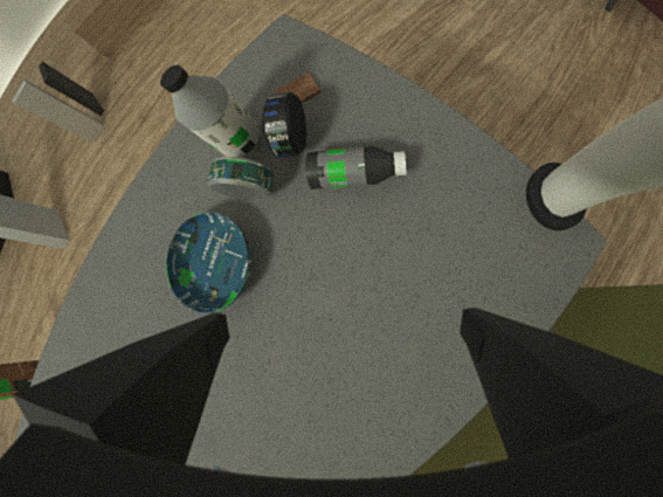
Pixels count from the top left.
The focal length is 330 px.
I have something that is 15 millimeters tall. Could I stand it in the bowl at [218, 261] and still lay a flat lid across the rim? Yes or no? yes
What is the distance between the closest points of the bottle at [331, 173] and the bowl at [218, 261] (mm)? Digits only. 105
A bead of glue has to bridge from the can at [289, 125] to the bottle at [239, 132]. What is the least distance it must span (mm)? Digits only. 34
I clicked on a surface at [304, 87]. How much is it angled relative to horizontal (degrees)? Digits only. 0
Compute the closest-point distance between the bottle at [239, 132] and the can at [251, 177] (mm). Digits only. 23
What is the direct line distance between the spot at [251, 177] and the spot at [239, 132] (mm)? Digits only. 74
